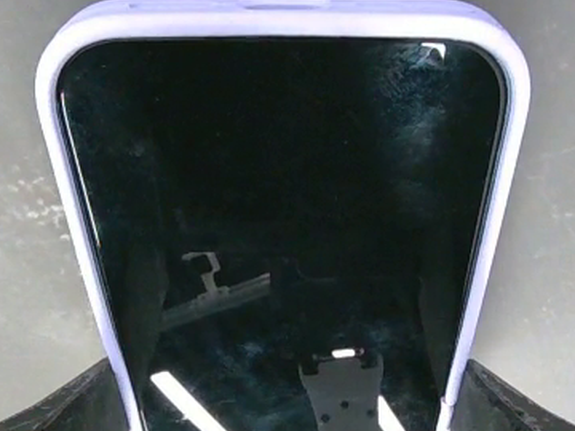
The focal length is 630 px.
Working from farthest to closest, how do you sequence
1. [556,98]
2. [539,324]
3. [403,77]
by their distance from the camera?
[539,324] > [556,98] > [403,77]

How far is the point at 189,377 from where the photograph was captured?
5.19 inches

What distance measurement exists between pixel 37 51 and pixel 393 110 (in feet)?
0.222

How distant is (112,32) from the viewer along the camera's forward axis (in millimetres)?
93

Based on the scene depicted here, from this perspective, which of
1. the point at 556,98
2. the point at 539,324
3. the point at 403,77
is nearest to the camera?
the point at 403,77

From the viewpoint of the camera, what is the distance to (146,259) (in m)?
0.115

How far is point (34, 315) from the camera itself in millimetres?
156

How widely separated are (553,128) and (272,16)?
62mm

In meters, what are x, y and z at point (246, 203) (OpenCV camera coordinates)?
(-0.007, -0.002, 0.108)

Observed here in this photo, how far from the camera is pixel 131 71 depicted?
9.6 centimetres

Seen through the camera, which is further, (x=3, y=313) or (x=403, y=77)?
(x=3, y=313)

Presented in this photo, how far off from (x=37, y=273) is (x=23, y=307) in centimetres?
1.2

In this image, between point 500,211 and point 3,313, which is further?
point 3,313

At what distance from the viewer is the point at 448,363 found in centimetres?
12.7

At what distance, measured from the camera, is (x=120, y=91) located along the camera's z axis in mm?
97

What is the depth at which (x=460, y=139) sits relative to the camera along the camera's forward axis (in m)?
0.100

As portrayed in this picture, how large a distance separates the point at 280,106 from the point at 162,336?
0.054m

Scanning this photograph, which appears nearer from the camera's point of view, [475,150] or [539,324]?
[475,150]

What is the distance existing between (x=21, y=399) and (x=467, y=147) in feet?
0.465

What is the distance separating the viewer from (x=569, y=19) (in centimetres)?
11.0

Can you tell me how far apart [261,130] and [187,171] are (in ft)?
0.047

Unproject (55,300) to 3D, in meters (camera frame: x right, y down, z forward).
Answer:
(-0.057, 0.021, 0.153)

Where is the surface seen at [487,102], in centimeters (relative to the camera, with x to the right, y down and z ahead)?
(3.1, -1.7, 9.7)
